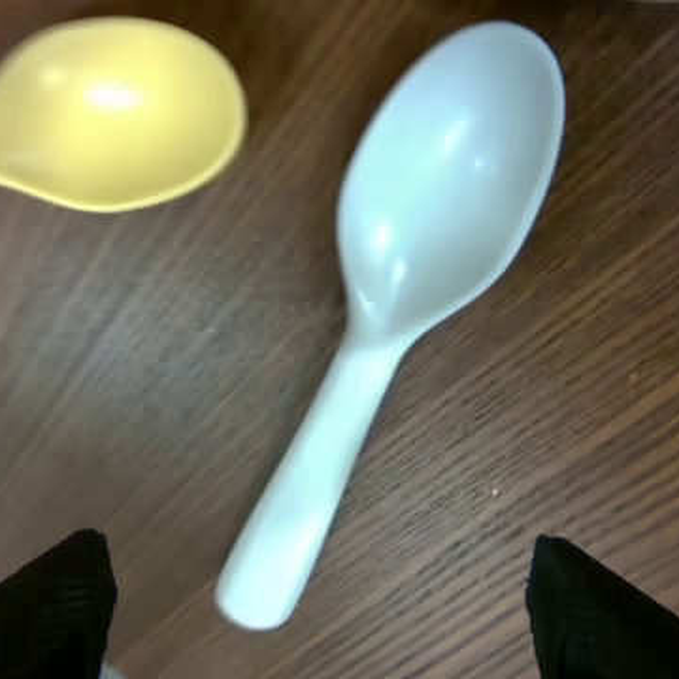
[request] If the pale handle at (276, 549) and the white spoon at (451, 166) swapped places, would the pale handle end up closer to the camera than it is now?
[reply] yes
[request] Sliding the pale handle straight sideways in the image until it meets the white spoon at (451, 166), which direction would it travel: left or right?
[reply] right
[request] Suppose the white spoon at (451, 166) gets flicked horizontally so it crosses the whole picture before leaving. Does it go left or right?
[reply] left
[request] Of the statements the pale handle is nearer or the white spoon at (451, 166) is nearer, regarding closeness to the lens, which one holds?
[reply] the white spoon is nearer
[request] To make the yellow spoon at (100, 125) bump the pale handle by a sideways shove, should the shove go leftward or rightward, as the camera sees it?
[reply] rightward
